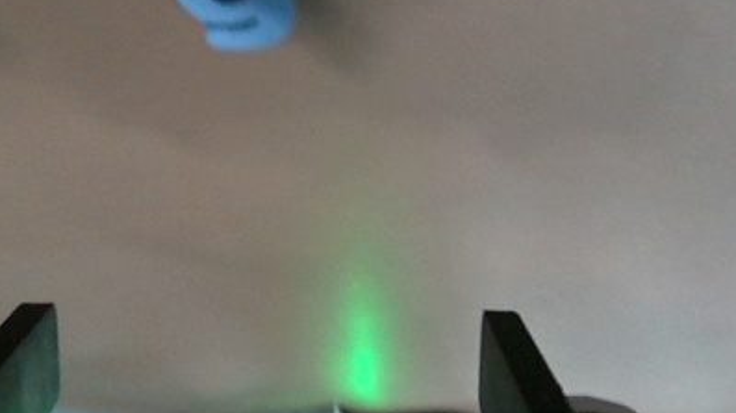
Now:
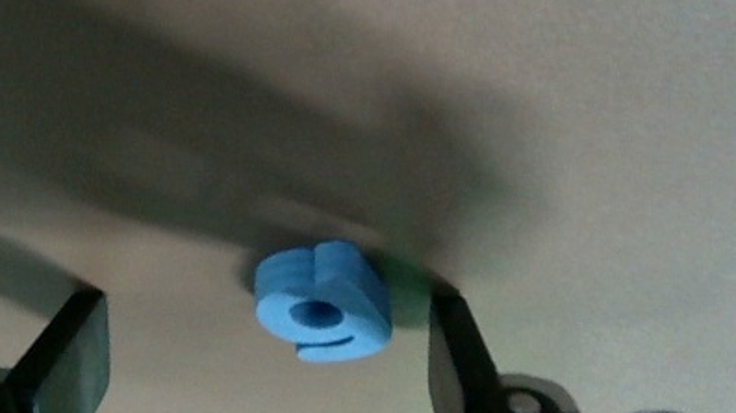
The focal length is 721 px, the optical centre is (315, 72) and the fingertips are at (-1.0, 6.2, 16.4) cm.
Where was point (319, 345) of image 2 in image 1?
[226, 27]
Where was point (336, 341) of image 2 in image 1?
[242, 23]
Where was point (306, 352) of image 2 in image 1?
[214, 36]
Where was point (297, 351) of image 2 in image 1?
[206, 32]
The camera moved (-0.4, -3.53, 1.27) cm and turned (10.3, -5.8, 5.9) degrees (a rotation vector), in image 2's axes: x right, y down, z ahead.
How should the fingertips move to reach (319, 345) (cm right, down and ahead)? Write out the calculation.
Match in image 1: (226, 27)
Lens distortion: small
With the camera's turn undone = (226, 27) rotated by (-10.3, 5.8, -5.9) degrees = (302, 162)
Disparity in y = 162 - 345 = -183 px
Pixels from centre = 162 - 72 = 90 px
Depth = (focal length × move down - pixels from centre × move ahead) / disparity = (721 × (-3.53) - 90 × 1.27) / (-183) = (-2545.13 - 114.3) / (-183) = -2659.43 / (-183) = 14.5 cm
Right of the camera = (x - centre x) × depth / focal length = (319 - 315) × 14.5 / 721 = 0.1 cm
Down from the camera = (y - centre y) × depth / focal length = (345 - 72) × 14.5 / 721 = 5.5 cm
Offset = (right, down, depth) - fingertips = (0.1, 5.5, 14.5) - (-1.0, 6.2, 16.4) = (1.1, -0.7, -1.9) cm
If I closed now, would that point be between the fingertips? yes
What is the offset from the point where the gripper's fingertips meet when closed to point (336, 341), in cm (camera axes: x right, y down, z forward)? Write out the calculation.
Match in image 1: (242, 23)
Lens distortion: small
With the camera's turn undone = (242, 23) rotated by (-10.3, 5.8, -5.9) degrees = (317, 157)
Disparity in y = 157 - 341 = -184 px
Pixels from centre = 157 - 72 = 85 px
Depth = (focal length × move down - pixels from centre × move ahead) / disparity = (721 × (-3.53) - 85 × 1.27) / (-184) = (-2545.13 - 107.95) / (-184) = -2653.08 / (-184) = 14.4 cm
Right of the camera = (x - centre x) × depth / focal length = (336 - 315) × 14.4 / 721 = 0.4 cm
Down from the camera = (y - centre y) × depth / focal length = (341 - 72) × 14.4 / 721 = 5.4 cm
Offset = (right, down, depth) - fingertips = (0.4, 5.4, 14.4) - (-1.0, 6.2, 16.4) = (1.4, -0.8, -2.0) cm
If I closed now, would that point be between the fingertips? yes
